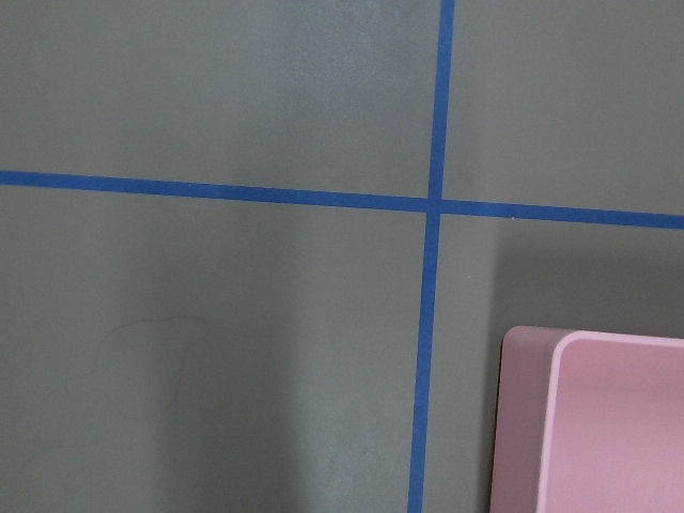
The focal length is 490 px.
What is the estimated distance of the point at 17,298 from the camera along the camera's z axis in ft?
1.137

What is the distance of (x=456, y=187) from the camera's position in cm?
35.1

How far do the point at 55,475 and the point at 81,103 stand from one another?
0.262 meters

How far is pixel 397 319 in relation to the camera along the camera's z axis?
34.9 centimetres

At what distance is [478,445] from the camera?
1.141ft

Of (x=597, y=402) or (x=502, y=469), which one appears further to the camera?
(x=597, y=402)

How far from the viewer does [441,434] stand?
0.348m

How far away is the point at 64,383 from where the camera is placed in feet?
1.135

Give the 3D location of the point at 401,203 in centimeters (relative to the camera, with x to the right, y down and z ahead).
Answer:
(4.1, -3.6, 35.0)

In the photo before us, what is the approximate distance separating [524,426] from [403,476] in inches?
4.12

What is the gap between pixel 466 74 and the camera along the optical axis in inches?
13.87

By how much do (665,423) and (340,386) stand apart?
0.757ft

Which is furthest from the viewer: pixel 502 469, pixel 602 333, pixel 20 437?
pixel 20 437

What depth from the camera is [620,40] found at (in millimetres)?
354

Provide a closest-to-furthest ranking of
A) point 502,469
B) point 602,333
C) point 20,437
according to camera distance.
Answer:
point 602,333
point 502,469
point 20,437

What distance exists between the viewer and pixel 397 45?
0.352 meters

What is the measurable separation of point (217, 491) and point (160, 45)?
0.317m

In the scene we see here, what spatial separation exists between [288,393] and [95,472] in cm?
14.5

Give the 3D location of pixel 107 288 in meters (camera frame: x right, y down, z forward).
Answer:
(-0.166, 0.023, 0.347)

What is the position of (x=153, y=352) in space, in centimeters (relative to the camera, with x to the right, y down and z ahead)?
(-13.3, 6.8, 34.7)

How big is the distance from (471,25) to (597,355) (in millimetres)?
251

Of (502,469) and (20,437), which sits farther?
(20,437)

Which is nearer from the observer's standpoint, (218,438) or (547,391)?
(547,391)
